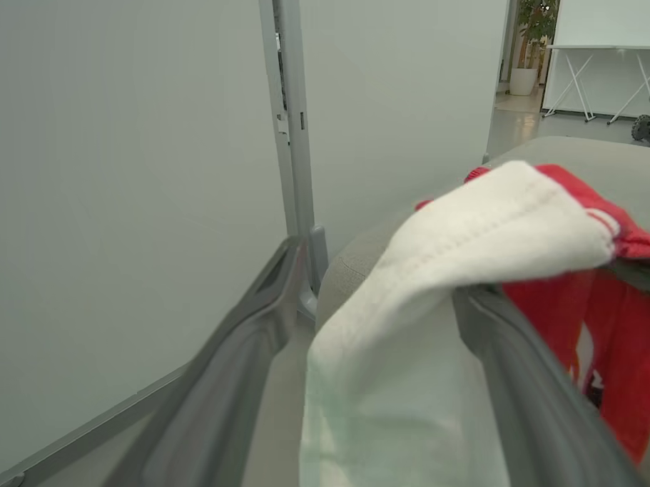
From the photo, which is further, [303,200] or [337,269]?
[303,200]

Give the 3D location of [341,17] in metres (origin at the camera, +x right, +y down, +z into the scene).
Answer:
(0.034, -0.467, 0.691)

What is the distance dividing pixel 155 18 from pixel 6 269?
379 millimetres

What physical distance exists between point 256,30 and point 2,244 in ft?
1.556

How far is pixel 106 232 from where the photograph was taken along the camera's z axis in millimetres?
532

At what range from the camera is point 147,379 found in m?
0.652

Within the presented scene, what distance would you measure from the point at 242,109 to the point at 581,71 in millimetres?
4059

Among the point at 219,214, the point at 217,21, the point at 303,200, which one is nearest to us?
the point at 217,21

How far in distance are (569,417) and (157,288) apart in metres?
0.644

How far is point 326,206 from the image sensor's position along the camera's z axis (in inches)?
33.01

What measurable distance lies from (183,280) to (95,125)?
278 mm

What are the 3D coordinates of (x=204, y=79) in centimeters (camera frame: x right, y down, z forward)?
(-18.7, -25.9, 55.6)

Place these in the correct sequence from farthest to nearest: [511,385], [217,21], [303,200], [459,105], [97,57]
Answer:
[459,105], [303,200], [217,21], [97,57], [511,385]

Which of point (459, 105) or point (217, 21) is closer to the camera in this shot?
point (217, 21)

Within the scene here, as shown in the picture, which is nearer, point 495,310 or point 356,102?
point 495,310

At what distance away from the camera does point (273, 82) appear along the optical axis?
0.644 metres

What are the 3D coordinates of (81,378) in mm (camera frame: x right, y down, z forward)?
(-370, 207, 573)

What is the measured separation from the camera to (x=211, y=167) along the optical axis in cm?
61.0

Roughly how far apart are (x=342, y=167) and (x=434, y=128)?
42.5 cm

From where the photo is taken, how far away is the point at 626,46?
270.7 cm

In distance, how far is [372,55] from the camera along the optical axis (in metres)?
0.782

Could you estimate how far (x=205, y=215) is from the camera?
631 millimetres

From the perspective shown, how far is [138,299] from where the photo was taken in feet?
1.954
